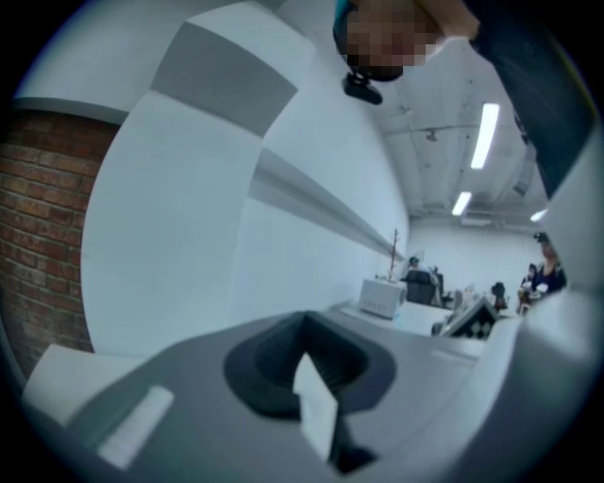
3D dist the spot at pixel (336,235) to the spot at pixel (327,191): 43.6 cm
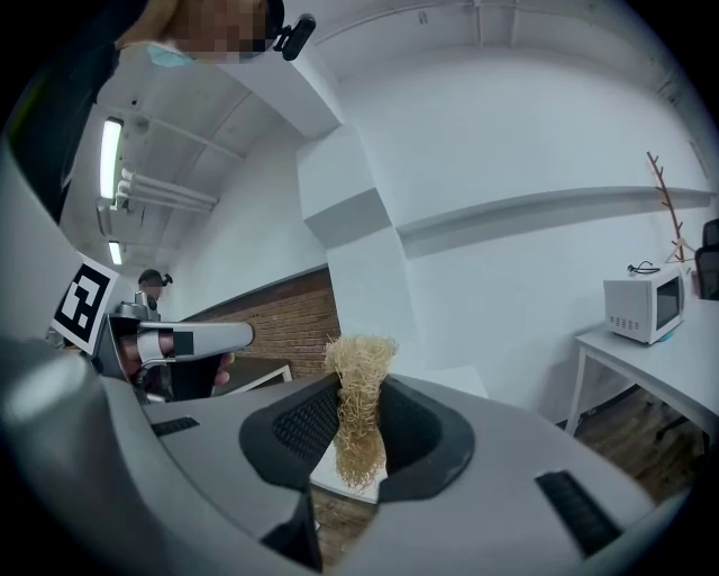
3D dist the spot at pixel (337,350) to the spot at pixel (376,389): 3.5 cm
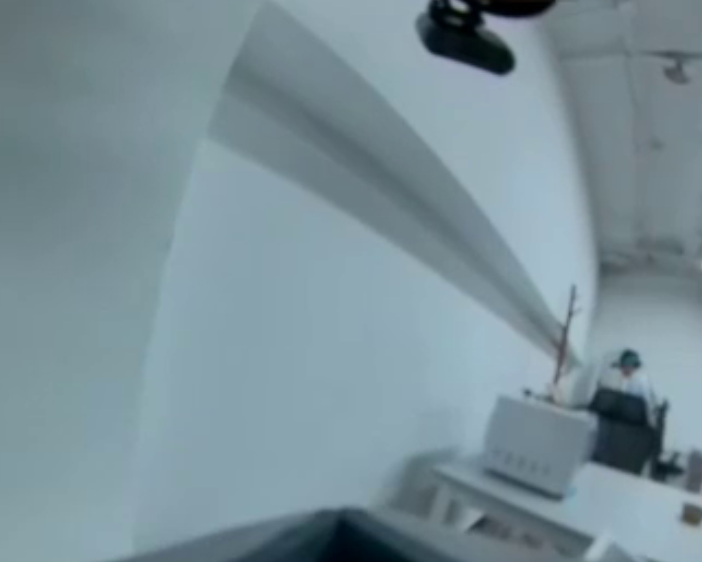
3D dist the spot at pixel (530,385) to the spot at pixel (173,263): 249.2 cm
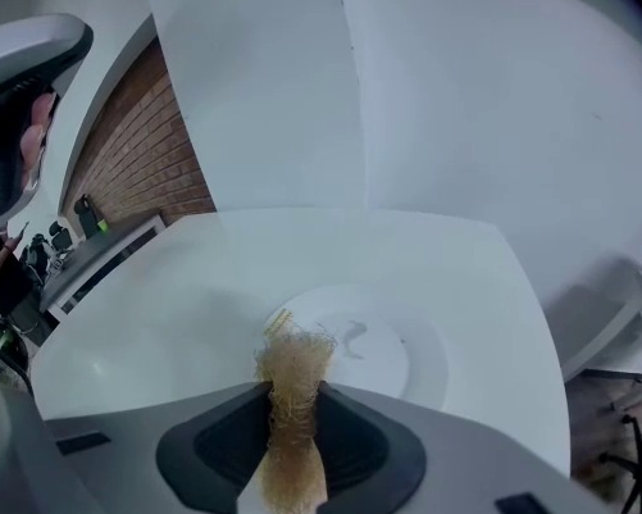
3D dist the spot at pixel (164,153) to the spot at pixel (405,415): 103.5 cm
